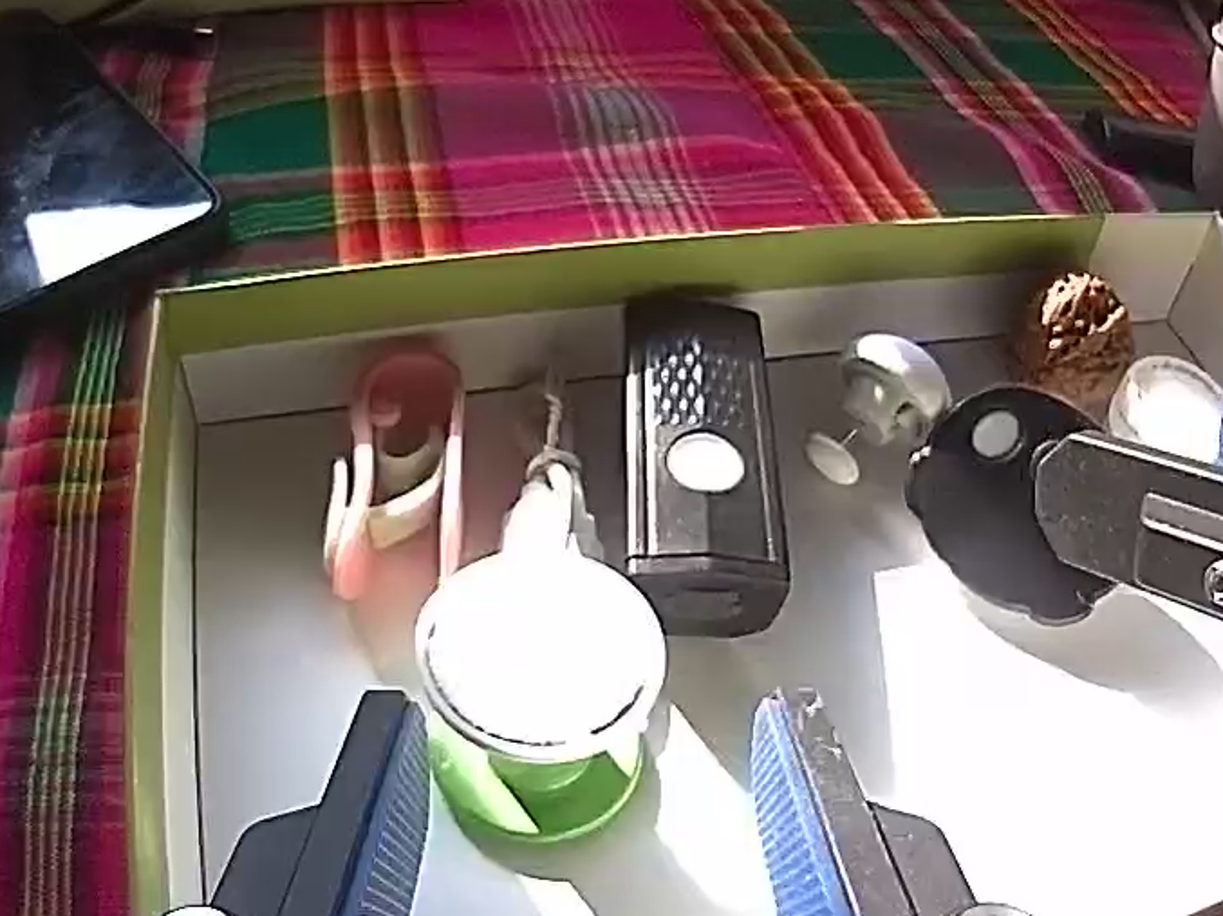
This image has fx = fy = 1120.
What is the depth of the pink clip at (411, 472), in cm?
19.6
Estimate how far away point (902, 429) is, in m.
0.211
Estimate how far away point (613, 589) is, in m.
0.159
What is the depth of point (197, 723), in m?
0.171
